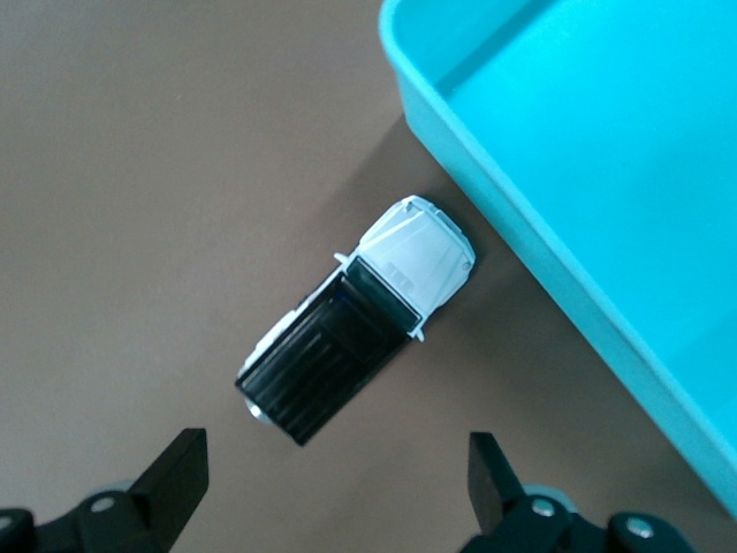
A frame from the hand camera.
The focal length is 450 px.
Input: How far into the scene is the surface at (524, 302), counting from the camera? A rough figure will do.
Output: Somewhere near 0.24 metres.
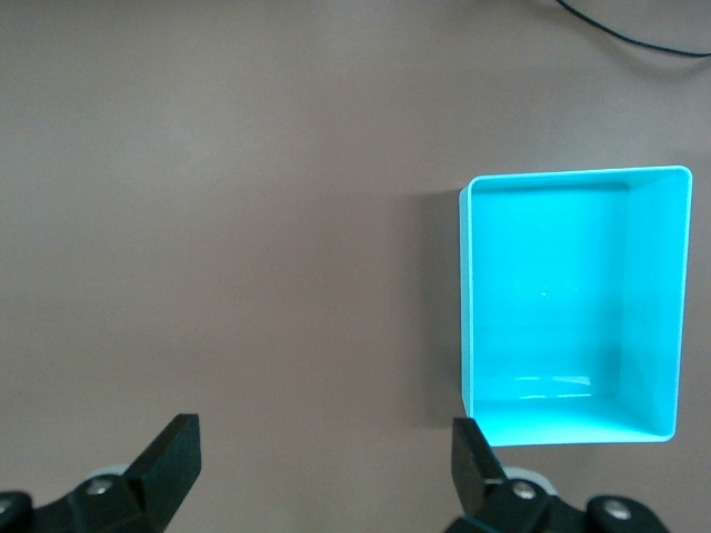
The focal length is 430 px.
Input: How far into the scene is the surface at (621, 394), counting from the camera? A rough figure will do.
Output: Somewhere near 0.59 metres.
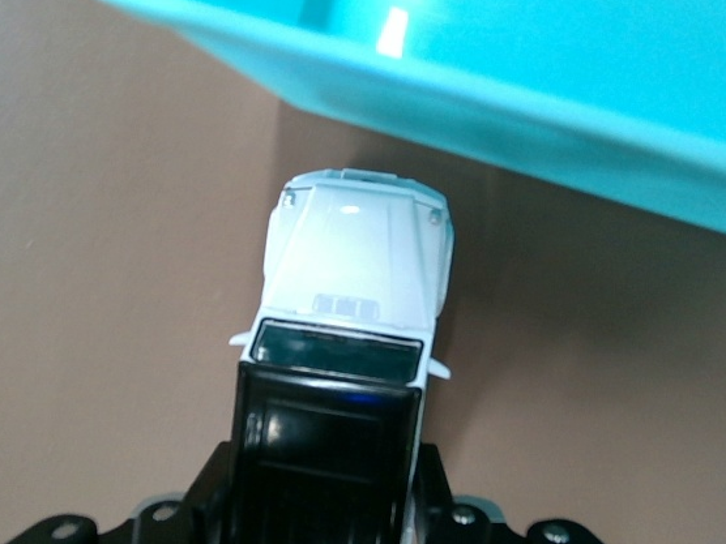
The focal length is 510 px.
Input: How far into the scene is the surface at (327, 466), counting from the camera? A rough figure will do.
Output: Somewhere near 0.12 metres.
